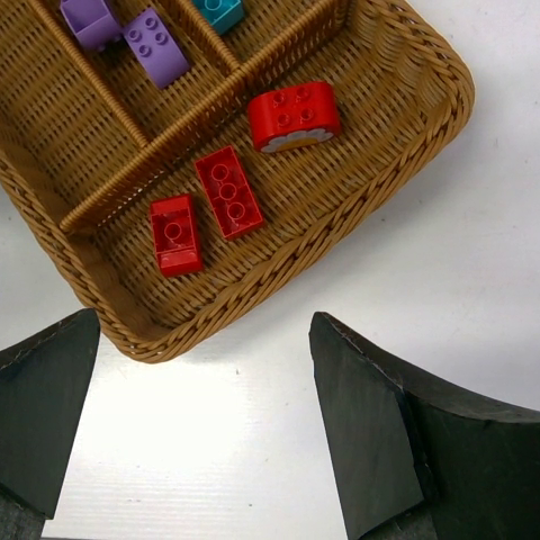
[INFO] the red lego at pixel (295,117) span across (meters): 0.06
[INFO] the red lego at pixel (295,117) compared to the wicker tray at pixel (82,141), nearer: red lego
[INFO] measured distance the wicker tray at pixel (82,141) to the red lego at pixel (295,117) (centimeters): 18
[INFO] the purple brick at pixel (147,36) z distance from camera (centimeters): 35
